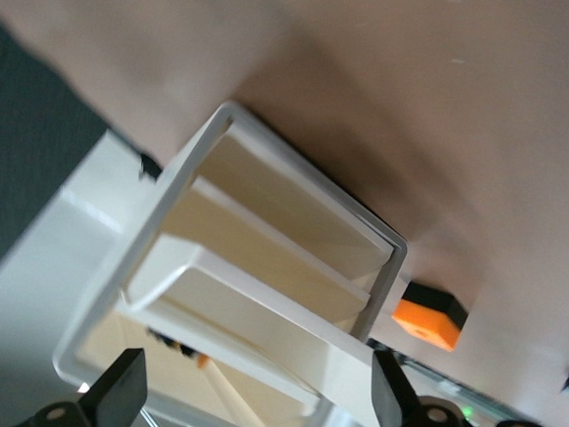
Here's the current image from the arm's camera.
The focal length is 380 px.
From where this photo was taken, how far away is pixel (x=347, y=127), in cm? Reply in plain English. Close to 33.0 cm.
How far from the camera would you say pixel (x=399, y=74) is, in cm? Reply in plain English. Depth: 24.6 cm.
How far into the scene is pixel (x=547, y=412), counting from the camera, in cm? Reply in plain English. Looks like 90.5 cm.
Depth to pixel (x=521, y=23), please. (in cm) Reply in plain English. About 17.9 cm from the camera.
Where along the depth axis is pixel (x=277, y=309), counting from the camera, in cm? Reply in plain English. Estimated at 23.8 cm.
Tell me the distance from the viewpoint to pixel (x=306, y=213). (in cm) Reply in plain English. It's about 50.3 cm away.
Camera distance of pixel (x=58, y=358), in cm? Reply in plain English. Estimated at 31.5 cm.
